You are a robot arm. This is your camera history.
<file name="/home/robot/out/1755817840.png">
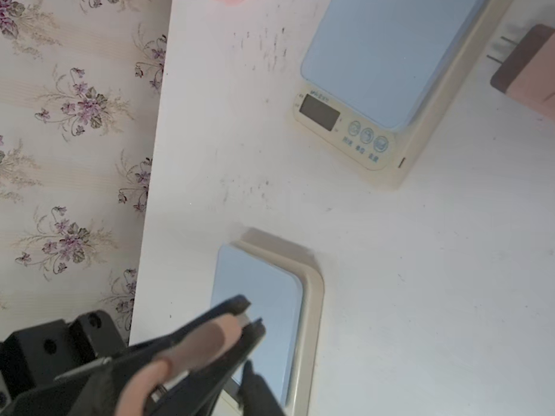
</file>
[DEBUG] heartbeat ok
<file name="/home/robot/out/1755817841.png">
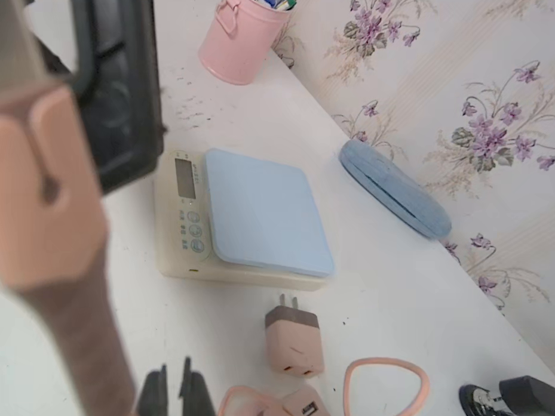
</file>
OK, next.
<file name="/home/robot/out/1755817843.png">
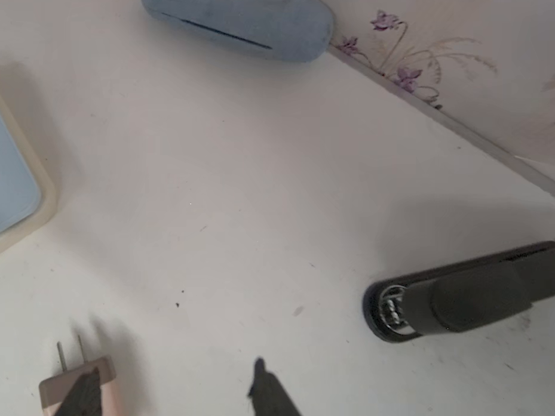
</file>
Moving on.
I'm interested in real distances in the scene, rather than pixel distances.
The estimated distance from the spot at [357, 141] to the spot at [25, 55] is 27.6 centimetres.
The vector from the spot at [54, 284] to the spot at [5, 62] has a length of 17.4 centimetres.
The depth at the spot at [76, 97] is 28.3 centimetres.
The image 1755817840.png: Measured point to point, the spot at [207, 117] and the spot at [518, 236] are 38.3 centimetres apart.
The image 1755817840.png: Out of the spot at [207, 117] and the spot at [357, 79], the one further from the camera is the spot at [207, 117].
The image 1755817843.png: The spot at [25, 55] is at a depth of 27.9 centimetres.
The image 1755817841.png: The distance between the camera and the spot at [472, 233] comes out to 61.5 centimetres.
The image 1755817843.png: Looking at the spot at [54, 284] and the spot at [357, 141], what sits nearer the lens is the spot at [54, 284].
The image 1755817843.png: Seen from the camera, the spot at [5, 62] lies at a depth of 27.3 centimetres.
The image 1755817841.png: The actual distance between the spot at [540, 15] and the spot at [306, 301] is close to 39.9 centimetres.
